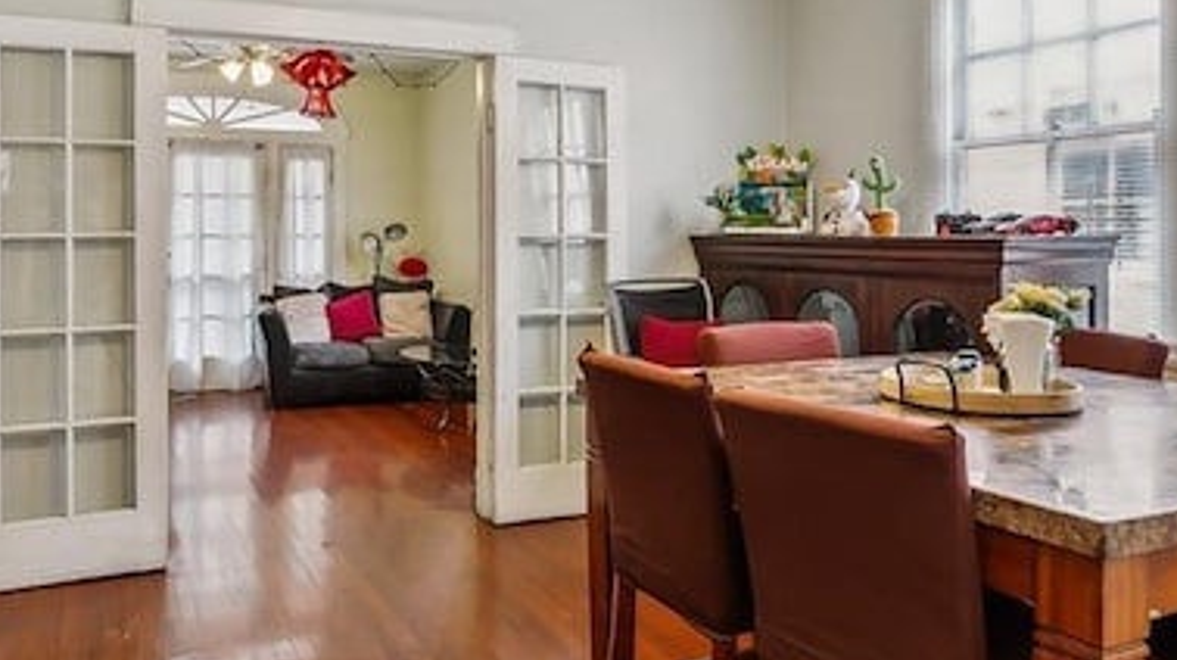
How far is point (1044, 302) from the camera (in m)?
1.944
